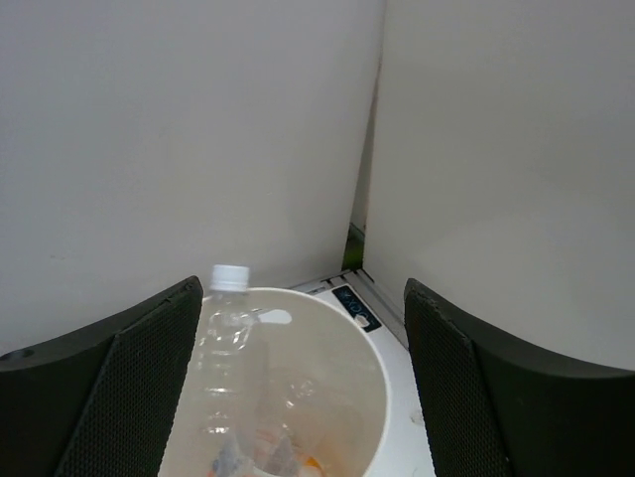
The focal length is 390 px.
How much reach is still needed along the approach axis to get level with the tall cream-white round plastic bin near 320,343? Answer: 66 millimetres
Ignoring left-right and up-down, how far ahead of the fingers along the tool axis is the white cap near 228,277? Answer: 98 millimetres
Gripper needs to go left or right to reach the white cap near 228,277? Answer: left
Tell me the sideways offset of the tall cream-white round plastic bin near 320,343 relative to the end effector. Answer: 9 millimetres right
